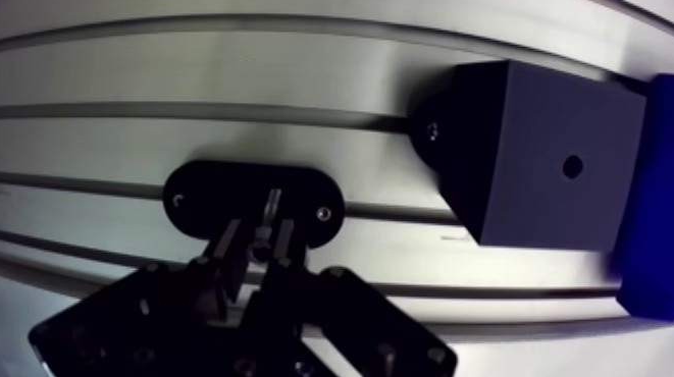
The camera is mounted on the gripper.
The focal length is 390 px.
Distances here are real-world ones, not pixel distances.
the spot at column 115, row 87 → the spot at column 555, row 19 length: 10.3 inches
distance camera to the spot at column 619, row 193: 5.6 inches
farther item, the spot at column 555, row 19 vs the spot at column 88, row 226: The spot at column 88, row 226
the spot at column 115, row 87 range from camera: 7.8 inches
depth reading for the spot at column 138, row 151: 8.3 inches
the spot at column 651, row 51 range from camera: 7.3 inches
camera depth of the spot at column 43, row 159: 8.3 inches
